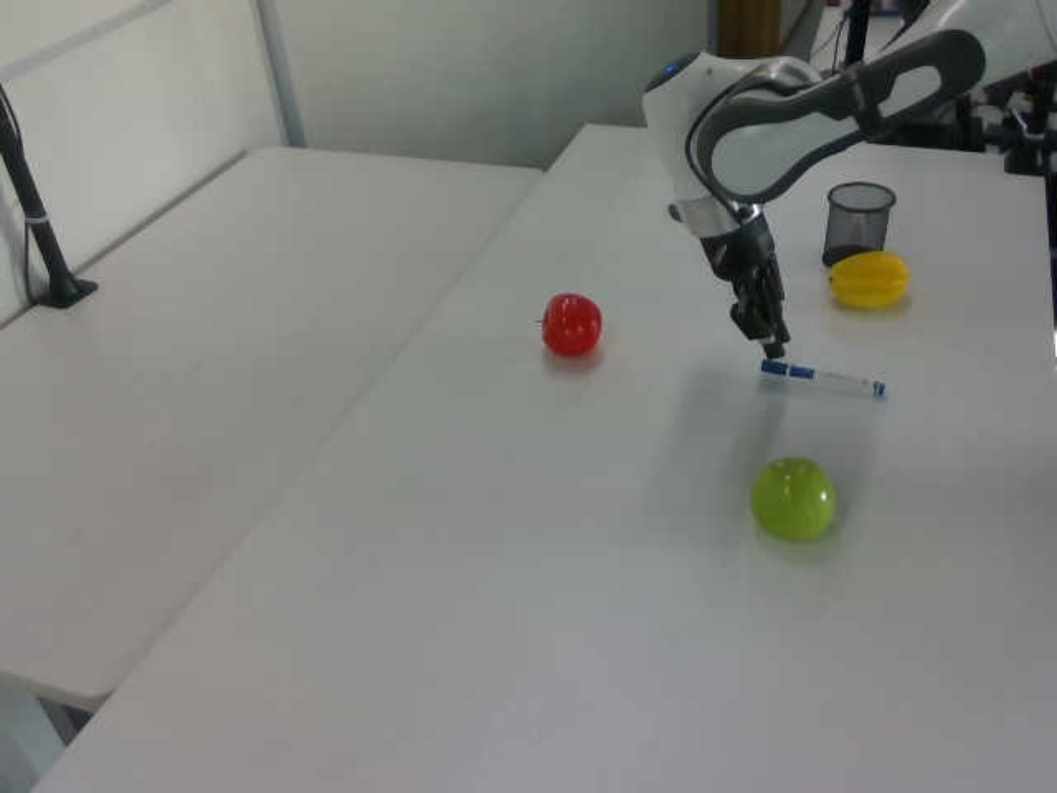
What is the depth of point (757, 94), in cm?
94.2
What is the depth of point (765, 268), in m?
1.150
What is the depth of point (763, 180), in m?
0.936
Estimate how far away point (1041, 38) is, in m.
0.836
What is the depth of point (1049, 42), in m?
0.837
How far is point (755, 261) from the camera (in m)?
1.105
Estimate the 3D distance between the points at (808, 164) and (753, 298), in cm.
22.6
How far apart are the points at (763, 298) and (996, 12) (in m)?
0.388
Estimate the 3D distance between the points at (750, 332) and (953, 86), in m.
0.365
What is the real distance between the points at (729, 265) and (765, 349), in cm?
12.1
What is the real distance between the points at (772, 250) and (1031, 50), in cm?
33.5
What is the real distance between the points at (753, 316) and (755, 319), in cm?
0.7
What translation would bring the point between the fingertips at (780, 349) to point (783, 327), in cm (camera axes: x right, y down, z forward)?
0.3, -2.5, -0.3
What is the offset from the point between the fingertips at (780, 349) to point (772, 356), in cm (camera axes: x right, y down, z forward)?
-1.6, 0.9, -2.4
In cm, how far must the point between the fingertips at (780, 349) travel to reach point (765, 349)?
3.5
